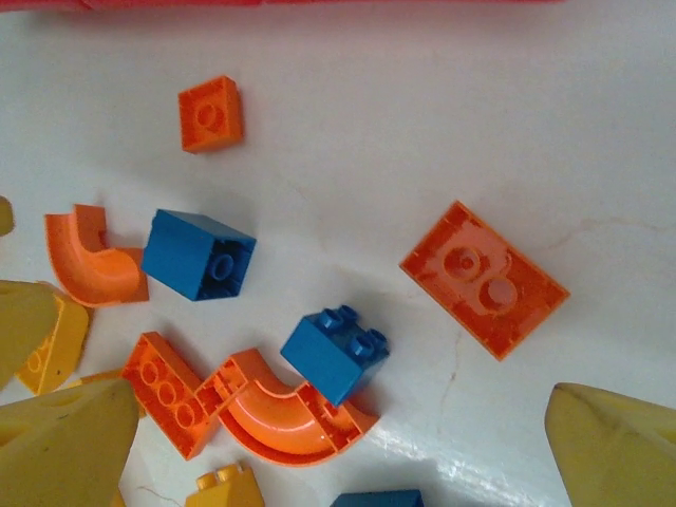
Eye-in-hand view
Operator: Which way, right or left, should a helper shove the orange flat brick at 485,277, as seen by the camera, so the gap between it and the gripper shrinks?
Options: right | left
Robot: left
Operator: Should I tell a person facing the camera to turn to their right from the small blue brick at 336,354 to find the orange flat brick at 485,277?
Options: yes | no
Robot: no
